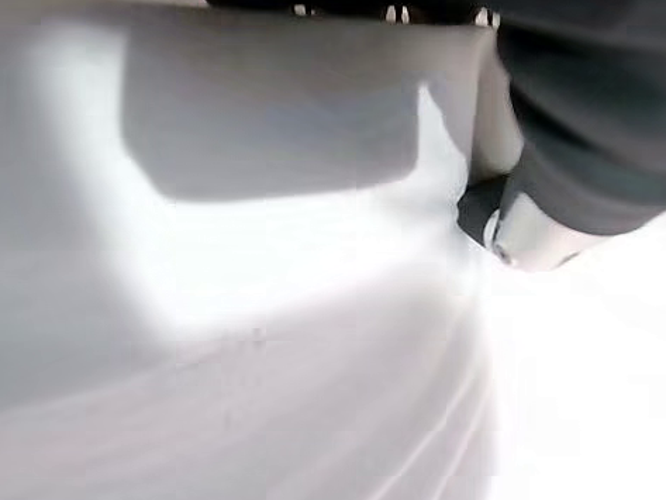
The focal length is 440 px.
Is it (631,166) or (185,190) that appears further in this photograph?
(185,190)

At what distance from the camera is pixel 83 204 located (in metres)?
0.10

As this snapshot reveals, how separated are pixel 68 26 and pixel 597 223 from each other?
11.9 centimetres

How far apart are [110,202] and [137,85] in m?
0.03

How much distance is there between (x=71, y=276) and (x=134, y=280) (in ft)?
0.04

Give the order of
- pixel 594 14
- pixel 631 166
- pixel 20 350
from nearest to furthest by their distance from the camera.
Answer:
pixel 594 14, pixel 631 166, pixel 20 350

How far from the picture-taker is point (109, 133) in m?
0.10

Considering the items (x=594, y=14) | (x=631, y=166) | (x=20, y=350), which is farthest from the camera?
(x=20, y=350)

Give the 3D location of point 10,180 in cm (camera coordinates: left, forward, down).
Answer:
(6.5, 9.4, -1.4)

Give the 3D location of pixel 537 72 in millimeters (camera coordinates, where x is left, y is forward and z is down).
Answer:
(-33, 68, -28)

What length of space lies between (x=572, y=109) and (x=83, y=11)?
9.4cm

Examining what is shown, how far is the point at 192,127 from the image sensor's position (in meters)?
0.10

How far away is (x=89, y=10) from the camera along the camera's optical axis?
0.09m

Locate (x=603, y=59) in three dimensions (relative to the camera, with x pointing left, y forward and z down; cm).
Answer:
(-3.8, 6.0, -2.7)

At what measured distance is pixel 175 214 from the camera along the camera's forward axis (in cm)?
11.0

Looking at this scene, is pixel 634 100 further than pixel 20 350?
No

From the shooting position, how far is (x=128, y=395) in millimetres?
112

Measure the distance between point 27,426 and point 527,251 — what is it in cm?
12.8

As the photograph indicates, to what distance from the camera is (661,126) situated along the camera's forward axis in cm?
6.0

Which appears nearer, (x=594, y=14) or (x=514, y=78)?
(x=594, y=14)

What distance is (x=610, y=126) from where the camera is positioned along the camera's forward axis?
0.214 ft

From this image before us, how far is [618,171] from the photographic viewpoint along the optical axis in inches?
2.93
